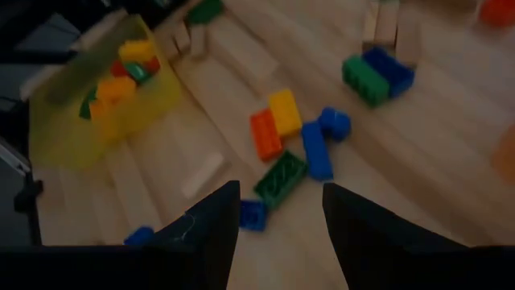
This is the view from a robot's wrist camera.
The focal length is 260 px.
Q: Give me the width of the green brick at pixel (x=285, y=174), please.
A: The span of the green brick at pixel (x=285, y=174) from edge to edge is 34 millimetres.
Q: How long is the green brick at pixel (x=285, y=174) physically?
A: Judging from the image, the green brick at pixel (x=285, y=174) is about 62 millimetres long.
Q: How far does the green brick at pixel (x=285, y=174) sit from the small blue brick at pixel (x=399, y=76)?
A: As the crow flies, the small blue brick at pixel (x=399, y=76) to the green brick at pixel (x=285, y=174) is 173 millimetres.
Q: Is the green brick at pixel (x=285, y=174) nearer the camera than the wooden block at pixel (x=197, y=31), or is it the reverse?
A: Looking at the green brick at pixel (x=285, y=174) and the wooden block at pixel (x=197, y=31), the camera sits closer to the green brick.
Q: Checking: how far is the small blue brick at pixel (x=399, y=76) from my camera right now?
A: The estimated depth of the small blue brick at pixel (x=399, y=76) from the camera is 298 millimetres.
